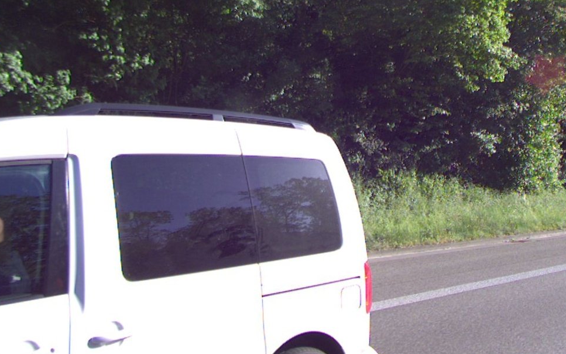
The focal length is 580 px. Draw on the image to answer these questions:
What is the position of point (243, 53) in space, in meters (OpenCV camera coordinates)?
(-0.92, -2.80, 13.70)

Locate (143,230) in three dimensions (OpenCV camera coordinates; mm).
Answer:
(-660, 239, 2751)

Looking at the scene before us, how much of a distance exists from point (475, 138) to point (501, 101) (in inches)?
69.2

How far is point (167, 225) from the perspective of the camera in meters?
2.67

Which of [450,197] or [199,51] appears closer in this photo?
[199,51]

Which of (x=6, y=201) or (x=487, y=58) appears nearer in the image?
(x=6, y=201)

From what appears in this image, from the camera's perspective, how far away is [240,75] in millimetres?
15744

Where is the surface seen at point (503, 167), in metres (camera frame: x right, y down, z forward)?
(7.89, -0.32, 20.68)

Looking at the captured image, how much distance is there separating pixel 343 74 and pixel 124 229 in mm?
19040

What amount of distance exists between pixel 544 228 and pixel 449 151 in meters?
4.18

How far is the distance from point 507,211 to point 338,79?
719 cm

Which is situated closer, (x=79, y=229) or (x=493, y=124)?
(x=79, y=229)

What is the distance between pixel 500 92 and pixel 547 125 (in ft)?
6.52

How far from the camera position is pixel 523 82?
20.4 metres

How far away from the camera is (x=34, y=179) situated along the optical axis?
2.29 metres

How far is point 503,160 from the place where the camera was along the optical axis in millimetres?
20695

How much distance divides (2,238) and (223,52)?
11796 millimetres

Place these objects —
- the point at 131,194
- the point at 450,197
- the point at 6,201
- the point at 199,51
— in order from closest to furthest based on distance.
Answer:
1. the point at 6,201
2. the point at 131,194
3. the point at 199,51
4. the point at 450,197

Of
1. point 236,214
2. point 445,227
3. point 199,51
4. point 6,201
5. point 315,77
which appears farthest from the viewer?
point 315,77

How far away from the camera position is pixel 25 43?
11343 mm

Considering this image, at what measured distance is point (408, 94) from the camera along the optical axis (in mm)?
21116

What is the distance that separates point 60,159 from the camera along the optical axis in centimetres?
239

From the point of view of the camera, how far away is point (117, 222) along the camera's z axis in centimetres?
276
